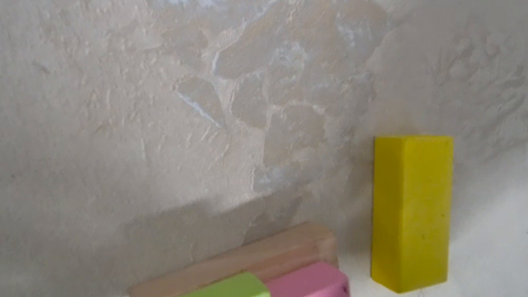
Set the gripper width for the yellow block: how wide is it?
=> Approx. 3.3 centimeters
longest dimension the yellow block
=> Approx. 6.0 centimeters
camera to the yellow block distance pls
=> Approx. 14.3 centimeters
